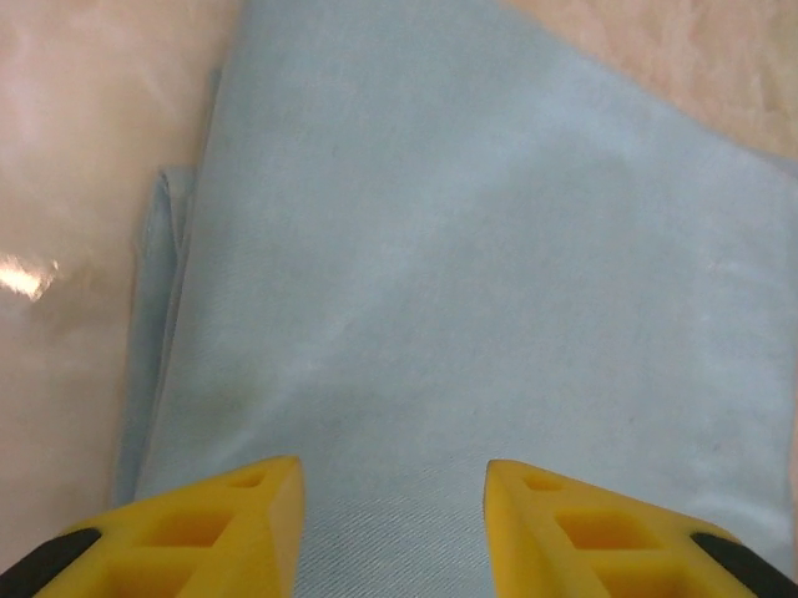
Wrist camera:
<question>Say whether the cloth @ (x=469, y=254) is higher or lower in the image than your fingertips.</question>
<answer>higher</answer>
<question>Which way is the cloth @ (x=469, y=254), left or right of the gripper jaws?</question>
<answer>right</answer>
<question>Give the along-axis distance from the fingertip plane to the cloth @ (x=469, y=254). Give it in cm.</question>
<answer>12.3</answer>
